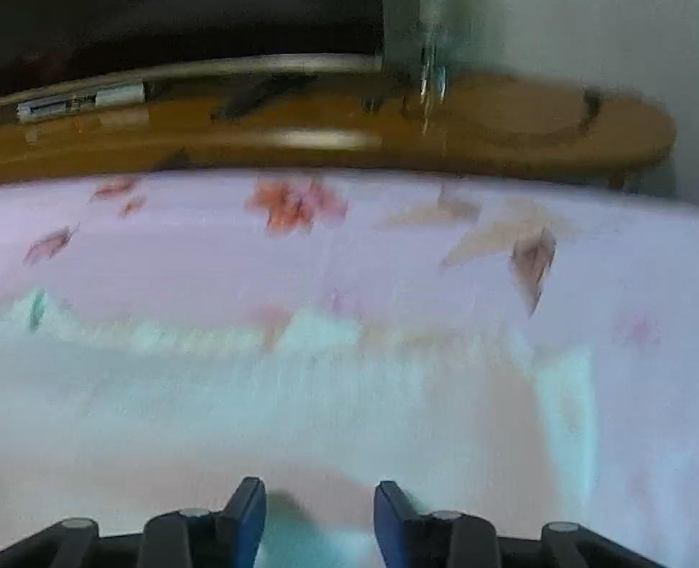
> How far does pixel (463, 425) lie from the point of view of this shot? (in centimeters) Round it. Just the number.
20
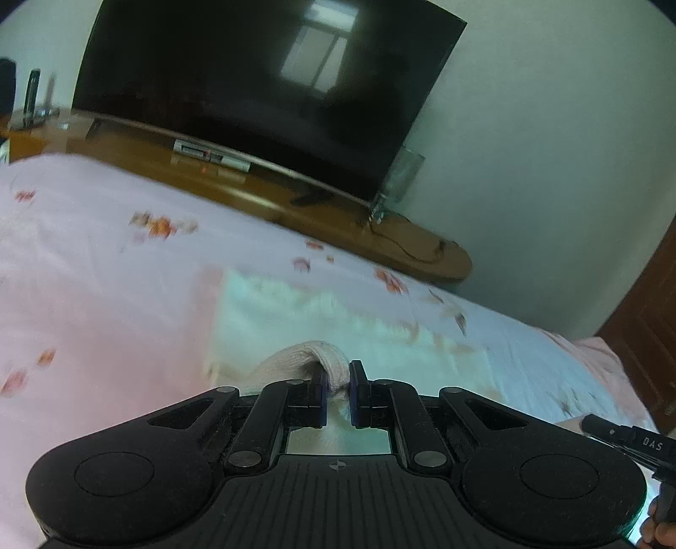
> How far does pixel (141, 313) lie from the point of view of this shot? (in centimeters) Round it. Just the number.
27
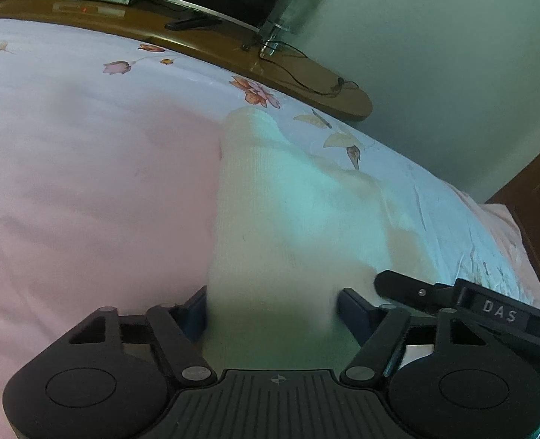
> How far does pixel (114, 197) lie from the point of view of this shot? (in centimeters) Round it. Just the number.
15
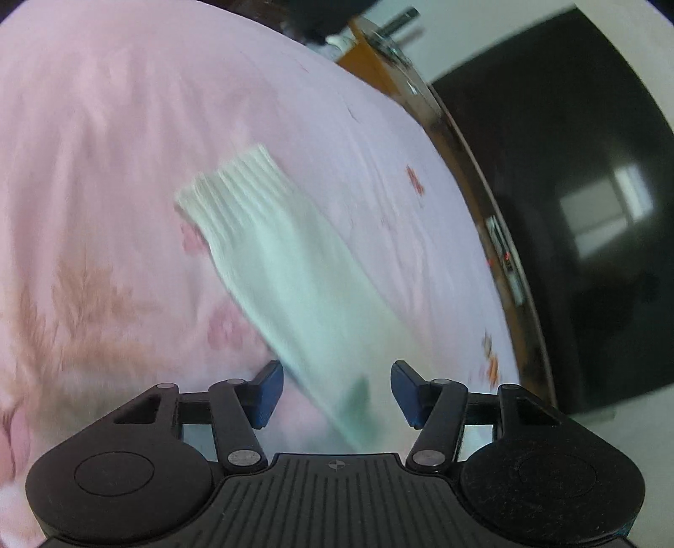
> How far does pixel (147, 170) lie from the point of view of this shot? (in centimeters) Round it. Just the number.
11
